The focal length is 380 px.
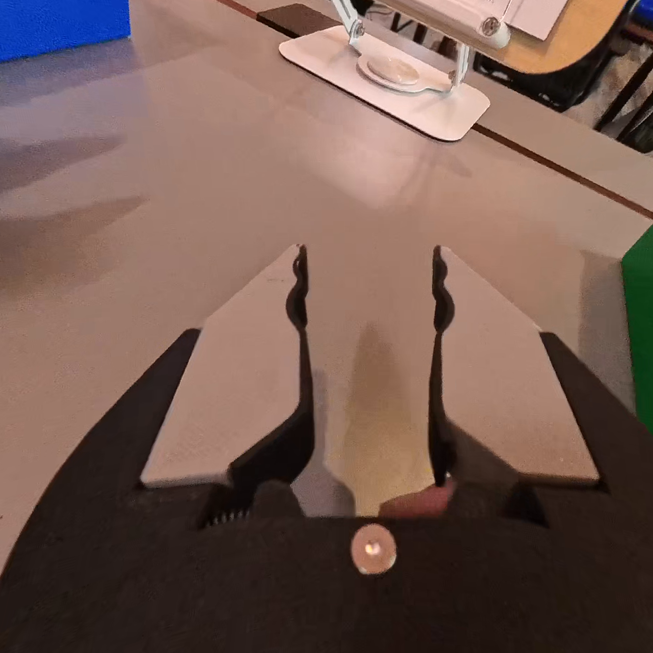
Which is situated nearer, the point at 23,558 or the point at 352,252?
the point at 23,558

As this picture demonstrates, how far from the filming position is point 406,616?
0.155 ft

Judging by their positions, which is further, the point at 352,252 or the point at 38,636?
the point at 352,252

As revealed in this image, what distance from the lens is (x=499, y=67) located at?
1.523 meters

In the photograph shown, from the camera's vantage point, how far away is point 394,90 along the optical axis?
395 millimetres

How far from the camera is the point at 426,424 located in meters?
0.198

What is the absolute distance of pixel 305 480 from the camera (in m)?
0.176

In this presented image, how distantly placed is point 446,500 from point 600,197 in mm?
368

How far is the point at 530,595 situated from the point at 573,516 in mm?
16

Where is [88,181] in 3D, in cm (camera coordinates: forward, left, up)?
(24.8, 14.4, 9.2)

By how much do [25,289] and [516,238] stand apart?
1.053 feet

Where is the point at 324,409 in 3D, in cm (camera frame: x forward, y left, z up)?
(19.4, -0.1, -3.9)

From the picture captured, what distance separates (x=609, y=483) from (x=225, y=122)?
0.339 metres

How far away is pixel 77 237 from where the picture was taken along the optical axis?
224 mm

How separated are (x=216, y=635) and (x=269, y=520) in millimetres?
12

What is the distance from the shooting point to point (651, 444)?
2.49 inches

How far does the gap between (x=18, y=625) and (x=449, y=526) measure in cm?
5.4

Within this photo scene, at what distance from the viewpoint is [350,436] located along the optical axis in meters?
0.189

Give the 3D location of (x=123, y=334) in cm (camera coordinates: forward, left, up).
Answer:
(19.9, 9.4, -0.2)

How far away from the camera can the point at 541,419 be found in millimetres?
69
